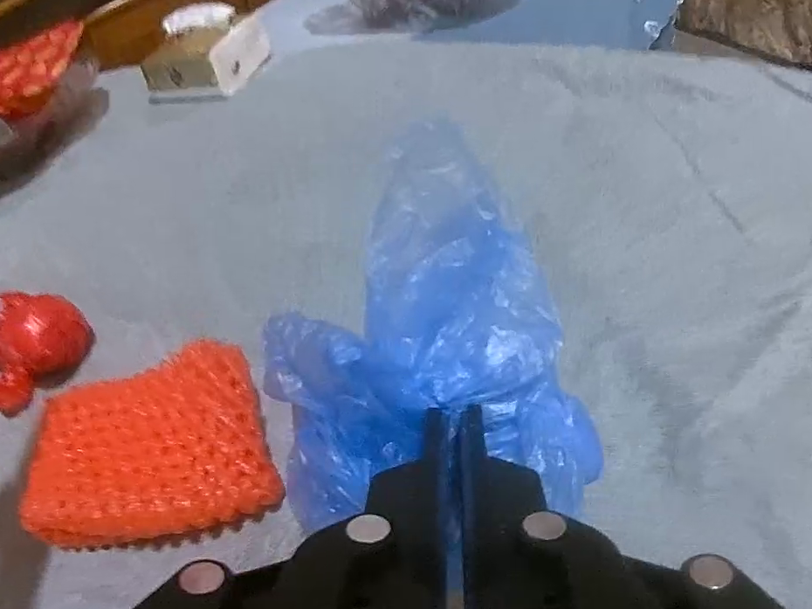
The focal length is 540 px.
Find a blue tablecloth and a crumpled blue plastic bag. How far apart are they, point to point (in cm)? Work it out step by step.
Blue tablecloth: at (757, 258), depth ≈ 23.2 cm
Crumpled blue plastic bag: at (451, 284), depth ≈ 13.0 cm
Offset across the image ≈ 15.0 cm
Depth offset = 23.2 − 13.0 = 10.2 cm
Straight-line distance = √(offset across the image² + depth offset²) = √(15.0² + 10.2²) = 18.1 cm
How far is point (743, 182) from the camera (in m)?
0.274
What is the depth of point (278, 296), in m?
0.257
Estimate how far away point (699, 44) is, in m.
1.790
